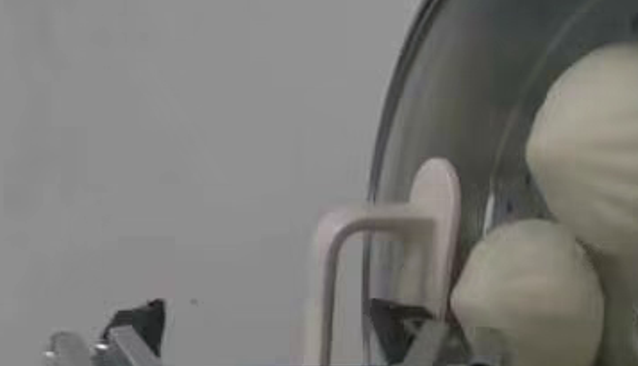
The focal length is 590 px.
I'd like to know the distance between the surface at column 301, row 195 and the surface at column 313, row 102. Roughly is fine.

distance from the surface at column 301, row 195 to the surface at column 313, row 102 is roughly 8 centimetres

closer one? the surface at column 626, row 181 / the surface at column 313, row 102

Measured from the camera, the closer of the surface at column 626, row 181 and the surface at column 313, row 102 is the surface at column 626, row 181.

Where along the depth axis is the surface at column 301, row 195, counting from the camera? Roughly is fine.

The distance from the camera to the surface at column 301, row 195 is 51 centimetres.

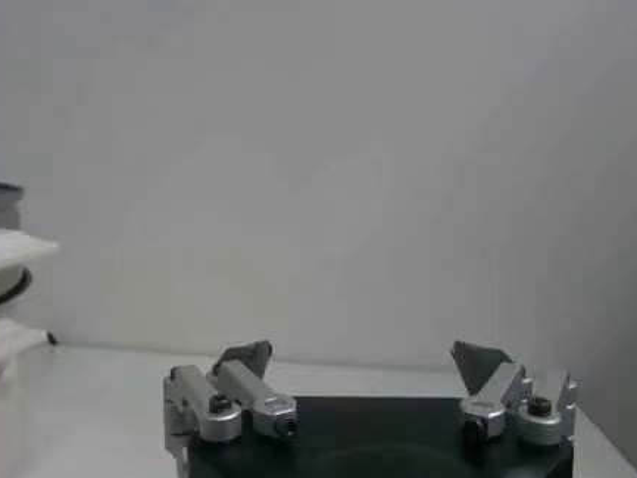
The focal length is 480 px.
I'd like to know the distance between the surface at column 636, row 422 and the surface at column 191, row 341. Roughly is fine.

distance from the surface at column 636, row 422 to the surface at column 191, row 341 is roughly 56 centimetres

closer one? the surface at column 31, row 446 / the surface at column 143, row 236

Measured from the camera, the closer of the surface at column 31, row 446 and the surface at column 143, row 236 is the surface at column 31, row 446.

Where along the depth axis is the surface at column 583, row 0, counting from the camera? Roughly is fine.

The distance from the camera to the surface at column 583, row 0 is 49 centimetres.

